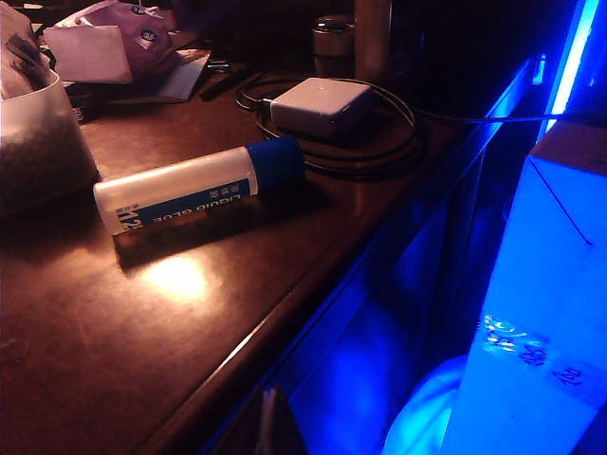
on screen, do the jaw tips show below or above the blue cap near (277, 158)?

Below.

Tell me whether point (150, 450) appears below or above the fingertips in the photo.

Below.

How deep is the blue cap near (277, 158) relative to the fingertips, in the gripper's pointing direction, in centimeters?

24.1 cm.

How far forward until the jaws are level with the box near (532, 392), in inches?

8.0 in.

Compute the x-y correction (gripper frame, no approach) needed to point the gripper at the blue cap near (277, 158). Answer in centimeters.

Left by 2.0 cm, down by 4.5 cm.

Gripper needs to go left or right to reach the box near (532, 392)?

Right.

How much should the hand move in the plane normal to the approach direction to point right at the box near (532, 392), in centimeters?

Right by 21.2 cm, down by 26.1 cm.

